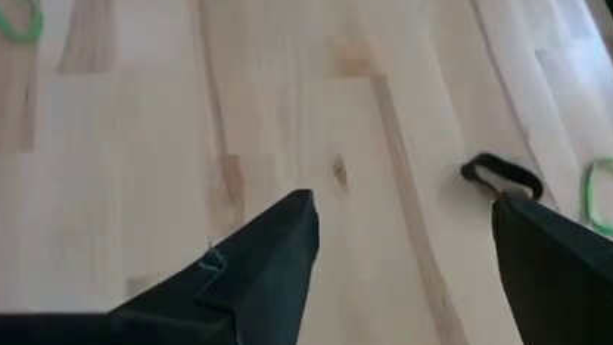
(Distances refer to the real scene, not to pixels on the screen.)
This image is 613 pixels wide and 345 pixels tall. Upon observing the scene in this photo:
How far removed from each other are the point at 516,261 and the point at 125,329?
7.5 cm

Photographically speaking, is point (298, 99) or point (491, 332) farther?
point (298, 99)

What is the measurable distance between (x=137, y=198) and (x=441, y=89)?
8.38 inches

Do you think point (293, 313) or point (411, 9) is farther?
point (411, 9)

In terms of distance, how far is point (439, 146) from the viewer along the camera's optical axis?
1.062ft

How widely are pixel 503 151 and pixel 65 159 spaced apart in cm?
27.8

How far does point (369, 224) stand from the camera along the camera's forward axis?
0.300 metres

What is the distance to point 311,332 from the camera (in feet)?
0.907

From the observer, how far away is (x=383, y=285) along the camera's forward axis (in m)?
0.289

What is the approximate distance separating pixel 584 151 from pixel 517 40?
0.334 ft

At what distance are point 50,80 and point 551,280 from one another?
306 millimetres

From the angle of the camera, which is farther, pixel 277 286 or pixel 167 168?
pixel 167 168

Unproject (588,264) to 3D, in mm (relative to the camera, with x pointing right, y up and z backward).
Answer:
(42, -14, -68)

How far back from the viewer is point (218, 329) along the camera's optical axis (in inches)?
2.20

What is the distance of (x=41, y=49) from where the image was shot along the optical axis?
30.9 cm

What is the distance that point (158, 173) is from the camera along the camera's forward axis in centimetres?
29.4

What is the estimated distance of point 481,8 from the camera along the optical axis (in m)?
0.368

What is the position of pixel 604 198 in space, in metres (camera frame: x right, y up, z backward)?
(0.217, -0.020, -0.327)

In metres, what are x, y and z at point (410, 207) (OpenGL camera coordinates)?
(0.067, -0.022, -0.307)

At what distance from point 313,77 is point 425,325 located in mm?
174

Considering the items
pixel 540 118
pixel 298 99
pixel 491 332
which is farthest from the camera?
pixel 540 118

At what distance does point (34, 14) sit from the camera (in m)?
0.315

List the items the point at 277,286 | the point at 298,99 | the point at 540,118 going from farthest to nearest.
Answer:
the point at 540,118 → the point at 298,99 → the point at 277,286
